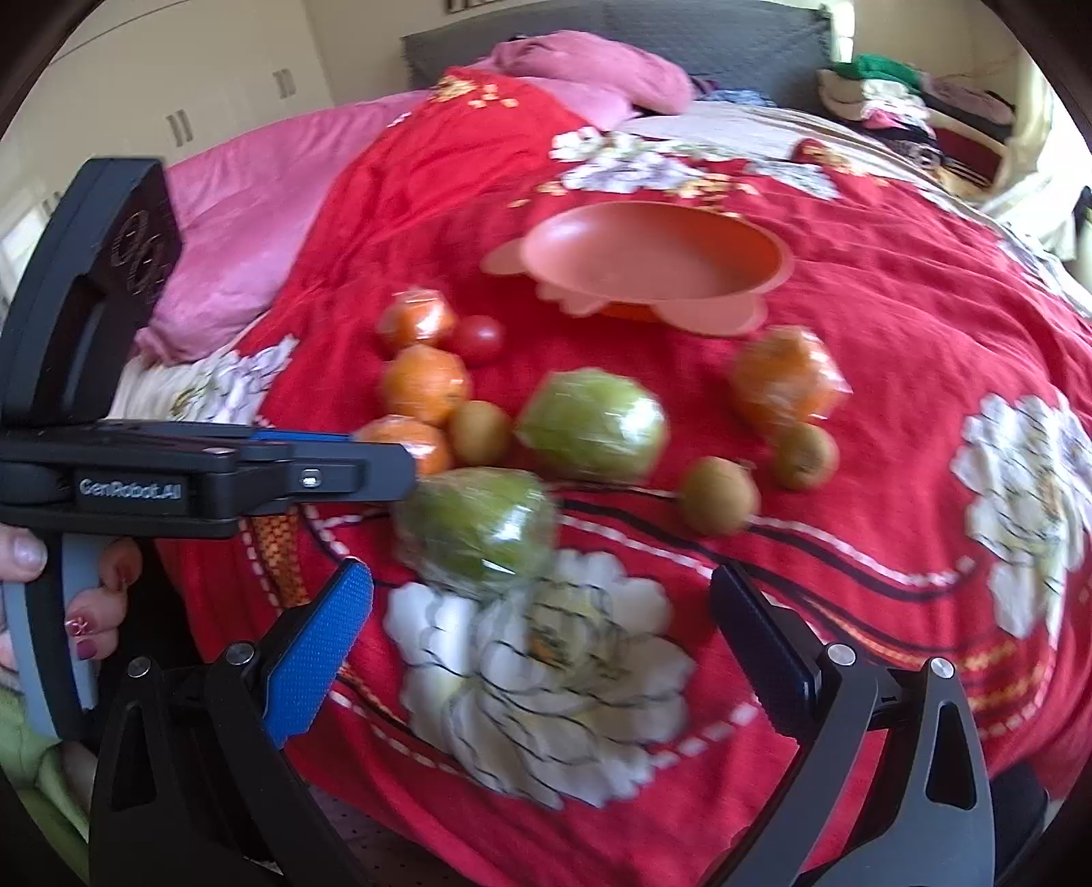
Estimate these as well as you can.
1. what move in the camera's directions, left/right, up/down and forward/back, gets the orange at x=426, y=380 to where the small red tomato at x=476, y=340 is?
16 mm right, 24 mm up, 27 mm forward.
2. Can you tell me if the green fruit at x=589, y=423 is narrow enough for a gripper that opens to 30 mm? Write 1 for yes and 0 for no.
0
3. If the small red tomato at x=476, y=340 marks the destination, how far should the green fruit at x=589, y=423 travel left/right, up/down and forward/back as the camera sees it?
47 mm left, 44 mm up, 61 mm forward.
